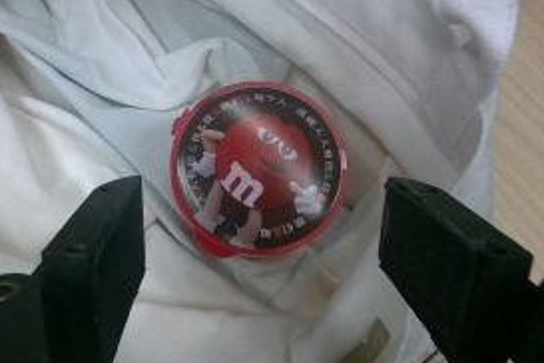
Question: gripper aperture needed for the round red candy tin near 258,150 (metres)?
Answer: About 0.063 metres

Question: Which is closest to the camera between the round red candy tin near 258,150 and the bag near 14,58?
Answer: The round red candy tin

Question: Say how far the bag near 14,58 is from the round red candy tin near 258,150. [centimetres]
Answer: About 15.9 centimetres

